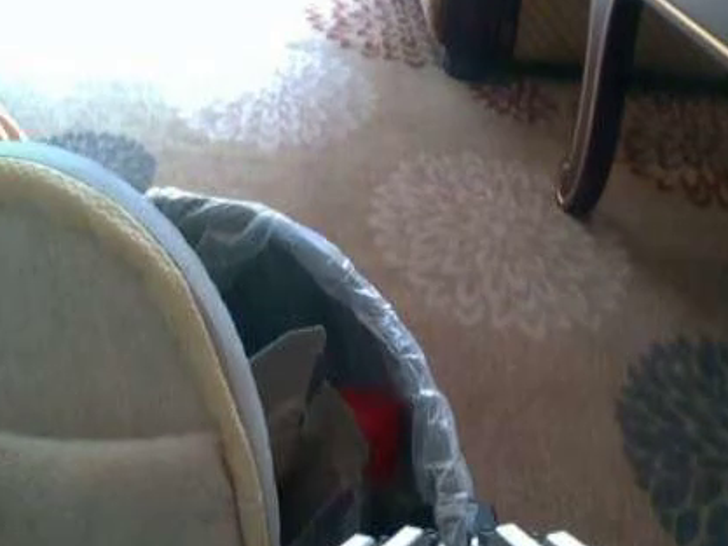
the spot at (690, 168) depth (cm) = 119
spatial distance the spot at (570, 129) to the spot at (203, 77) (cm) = 81
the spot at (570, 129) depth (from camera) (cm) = 126
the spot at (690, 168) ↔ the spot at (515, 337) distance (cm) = 69
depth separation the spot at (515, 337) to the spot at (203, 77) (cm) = 51
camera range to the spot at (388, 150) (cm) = 113
